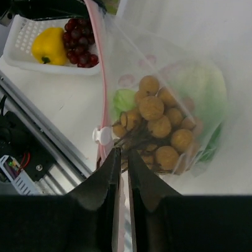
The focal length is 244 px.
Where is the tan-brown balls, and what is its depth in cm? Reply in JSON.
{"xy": [158, 126], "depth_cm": 24.6}
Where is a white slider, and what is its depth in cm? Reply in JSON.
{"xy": [104, 136], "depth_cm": 20.0}
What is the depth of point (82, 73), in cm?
44.9
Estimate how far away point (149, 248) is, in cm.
5.9
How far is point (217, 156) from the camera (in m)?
0.428
